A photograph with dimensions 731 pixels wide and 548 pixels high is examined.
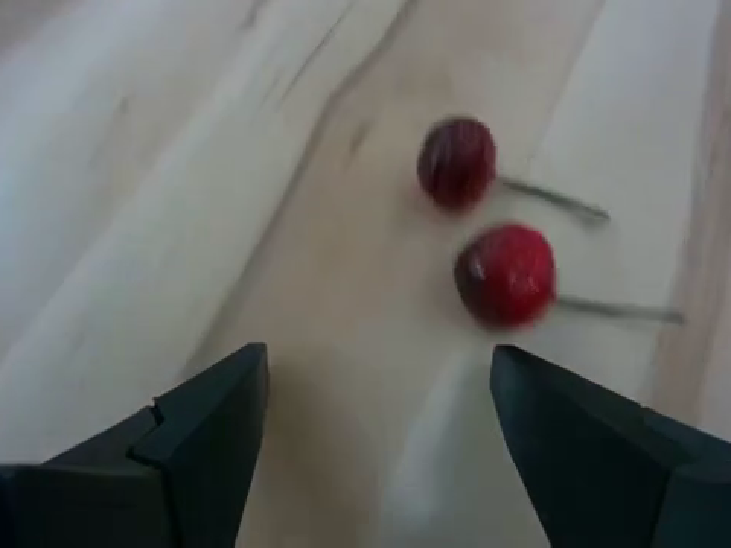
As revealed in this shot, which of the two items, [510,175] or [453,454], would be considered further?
[510,175]

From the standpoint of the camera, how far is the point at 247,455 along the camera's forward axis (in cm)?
8.7

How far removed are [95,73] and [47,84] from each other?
0.51 inches

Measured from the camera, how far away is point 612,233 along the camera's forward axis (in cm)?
13.1

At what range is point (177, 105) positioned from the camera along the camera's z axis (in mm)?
133

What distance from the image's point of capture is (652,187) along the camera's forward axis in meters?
0.14

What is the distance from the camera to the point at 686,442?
66 millimetres

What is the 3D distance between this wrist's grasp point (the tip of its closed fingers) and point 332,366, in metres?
0.01

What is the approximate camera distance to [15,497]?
0.03m

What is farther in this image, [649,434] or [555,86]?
[555,86]

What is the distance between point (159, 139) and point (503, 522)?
12.5cm

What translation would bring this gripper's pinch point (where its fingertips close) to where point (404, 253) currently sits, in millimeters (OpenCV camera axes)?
(6, -25, 14)

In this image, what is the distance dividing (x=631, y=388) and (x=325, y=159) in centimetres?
9.4

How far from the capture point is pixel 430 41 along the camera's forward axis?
0.15 meters

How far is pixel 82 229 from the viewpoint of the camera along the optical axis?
0.12m

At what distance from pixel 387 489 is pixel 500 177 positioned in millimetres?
84

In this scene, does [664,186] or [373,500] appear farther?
[664,186]

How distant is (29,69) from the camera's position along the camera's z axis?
0.13m

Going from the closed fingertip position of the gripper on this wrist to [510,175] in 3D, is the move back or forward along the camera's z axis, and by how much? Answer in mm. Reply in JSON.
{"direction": "forward", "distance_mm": 25}

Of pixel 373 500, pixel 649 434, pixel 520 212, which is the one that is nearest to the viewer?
pixel 649 434

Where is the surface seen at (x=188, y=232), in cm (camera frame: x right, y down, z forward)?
(-4.4, -1.0, 12.1)

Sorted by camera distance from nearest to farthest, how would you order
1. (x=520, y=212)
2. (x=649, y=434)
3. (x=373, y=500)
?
(x=649, y=434) → (x=373, y=500) → (x=520, y=212)

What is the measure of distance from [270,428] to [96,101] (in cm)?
10.1

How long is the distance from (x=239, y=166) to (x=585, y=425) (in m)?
0.10

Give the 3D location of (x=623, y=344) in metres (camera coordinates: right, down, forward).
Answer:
(0.062, 0.017, 0.121)

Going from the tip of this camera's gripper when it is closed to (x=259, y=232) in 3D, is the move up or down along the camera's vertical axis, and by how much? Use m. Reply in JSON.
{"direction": "up", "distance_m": 0.031}

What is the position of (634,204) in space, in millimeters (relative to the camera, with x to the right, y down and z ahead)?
(71, -18, 135)
